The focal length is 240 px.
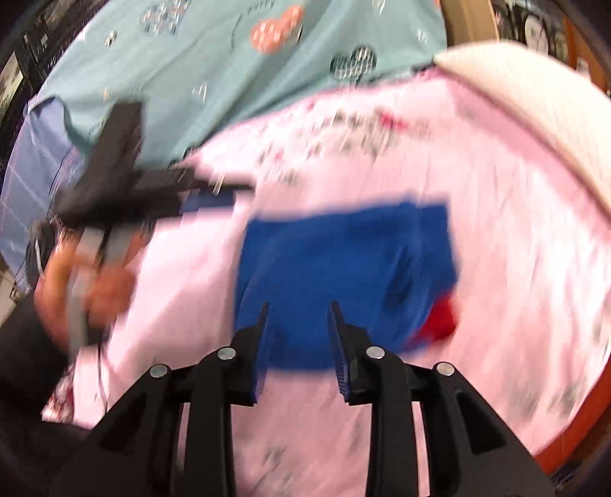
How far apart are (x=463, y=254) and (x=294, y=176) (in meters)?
0.294

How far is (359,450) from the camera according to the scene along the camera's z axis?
133 millimetres

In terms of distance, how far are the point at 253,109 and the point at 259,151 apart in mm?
179

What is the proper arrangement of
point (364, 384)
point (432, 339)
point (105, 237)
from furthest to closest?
point (432, 339) > point (105, 237) > point (364, 384)

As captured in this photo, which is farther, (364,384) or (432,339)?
(432,339)

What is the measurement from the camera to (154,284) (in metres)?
0.374

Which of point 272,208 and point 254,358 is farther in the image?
point 272,208

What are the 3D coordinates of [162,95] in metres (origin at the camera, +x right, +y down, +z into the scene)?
(-0.387, -0.429, 0.462)

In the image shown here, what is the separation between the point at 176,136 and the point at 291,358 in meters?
0.684

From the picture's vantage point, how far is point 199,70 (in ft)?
1.446

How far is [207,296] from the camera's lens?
30.5cm

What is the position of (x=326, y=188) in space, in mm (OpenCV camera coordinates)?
(37, -95, 350)

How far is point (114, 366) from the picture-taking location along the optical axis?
290 millimetres

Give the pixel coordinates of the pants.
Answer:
[343,259]

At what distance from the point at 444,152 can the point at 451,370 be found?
0.381m

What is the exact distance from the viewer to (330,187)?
35.0cm

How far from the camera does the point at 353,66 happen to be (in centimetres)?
50.5

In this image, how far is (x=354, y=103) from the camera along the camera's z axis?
0.479 meters
